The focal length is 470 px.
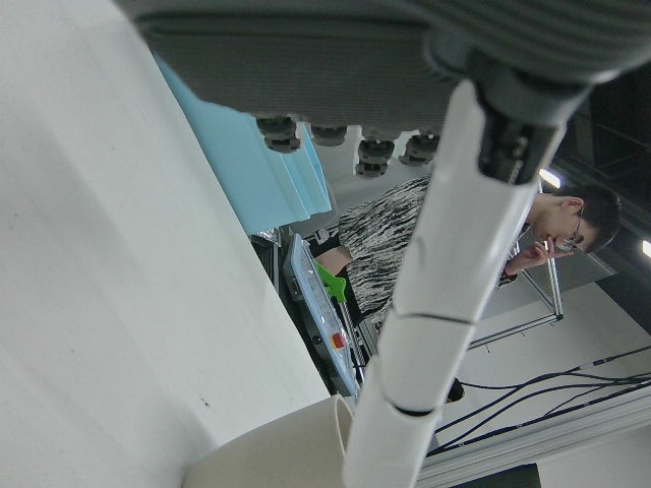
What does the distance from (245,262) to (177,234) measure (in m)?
0.17

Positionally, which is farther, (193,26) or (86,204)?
(86,204)

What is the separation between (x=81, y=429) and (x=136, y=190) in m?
0.20

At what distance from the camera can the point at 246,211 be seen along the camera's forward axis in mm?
634

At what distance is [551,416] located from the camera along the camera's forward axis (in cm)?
75.2

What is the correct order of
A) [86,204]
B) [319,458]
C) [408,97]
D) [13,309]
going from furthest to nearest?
[86,204] → [319,458] → [13,309] → [408,97]

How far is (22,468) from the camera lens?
0.601 feet

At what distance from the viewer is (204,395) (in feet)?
1.14

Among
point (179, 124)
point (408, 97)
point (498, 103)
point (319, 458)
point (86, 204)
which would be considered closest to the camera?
point (498, 103)

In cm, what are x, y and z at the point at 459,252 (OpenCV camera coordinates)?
(2.3, 0.2, 8.1)

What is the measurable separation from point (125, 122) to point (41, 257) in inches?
7.57

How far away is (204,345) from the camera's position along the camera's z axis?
1.244 feet

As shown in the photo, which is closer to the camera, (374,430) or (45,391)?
(374,430)

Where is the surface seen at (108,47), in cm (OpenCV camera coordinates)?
(-19.4, -17.3, 41.7)

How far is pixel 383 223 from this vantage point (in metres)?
1.62

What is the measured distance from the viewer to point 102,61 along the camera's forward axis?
1.293ft

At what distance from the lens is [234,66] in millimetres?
86

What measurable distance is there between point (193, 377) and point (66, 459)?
13.8 cm

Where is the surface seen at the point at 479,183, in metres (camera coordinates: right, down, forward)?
(0.024, -0.009, 0.075)

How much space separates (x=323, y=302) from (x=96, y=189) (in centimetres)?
69.1

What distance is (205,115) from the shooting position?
1.895ft

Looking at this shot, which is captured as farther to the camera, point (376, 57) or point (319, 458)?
point (319, 458)

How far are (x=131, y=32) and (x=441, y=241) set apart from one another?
51.8 cm
